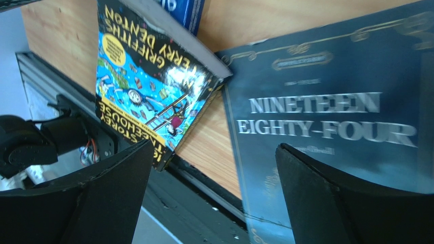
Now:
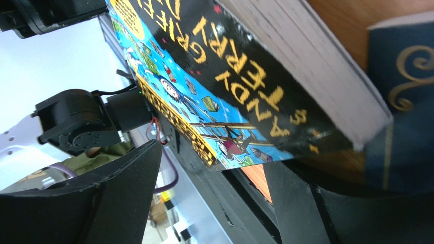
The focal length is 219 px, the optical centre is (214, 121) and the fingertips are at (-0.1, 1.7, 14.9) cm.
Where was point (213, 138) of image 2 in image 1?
[163, 124]
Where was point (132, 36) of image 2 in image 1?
[112, 66]
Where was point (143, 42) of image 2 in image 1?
[122, 67]
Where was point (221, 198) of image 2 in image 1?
[158, 190]
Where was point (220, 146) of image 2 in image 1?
[168, 127]
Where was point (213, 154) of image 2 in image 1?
[162, 143]
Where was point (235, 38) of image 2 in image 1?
[178, 50]
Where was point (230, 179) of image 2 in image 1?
[170, 171]
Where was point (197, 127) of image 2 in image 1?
[152, 122]
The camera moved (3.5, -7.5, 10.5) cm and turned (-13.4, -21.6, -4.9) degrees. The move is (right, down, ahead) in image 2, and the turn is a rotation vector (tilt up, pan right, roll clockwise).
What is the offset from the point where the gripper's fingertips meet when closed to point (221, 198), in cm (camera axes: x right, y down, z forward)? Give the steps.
In image 1: (158, 190)
Lens distortion: small
With the camera's turn undone = (158, 190) rotated by (13.4, 21.6, 4.9) degrees = (240, 134)
Parallax in y = 134 − 198 = -64 px
Pixels from centre = 134 − 121 = 13 px
Depth = (focal length × move down − pixels from centre × move ahead) ÷ parallax = (219 × (-7.5) − 13 × 10.5) ÷ (-64) = (-1642.5 − 136.5) ÷ (-64) = -1779 ÷ (-64) = 27.8 cm
Right of the camera = (x − centre x) × depth ÷ focal length = (221 − 214) × 27.8 ÷ 219 = 0.9 cm
Down from the camera = (y − centre y) × depth ÷ focal length = (198 − 121) × 27.8 ÷ 219 = 9.8 cm
Offset = (right, down, depth) − fingertips = (0.9, 9.8, 27.8) − (-0.1, 1.7, 14.9) = (1.0, 8.1, 12.9) cm
Would closing now pinch that exact spot? no
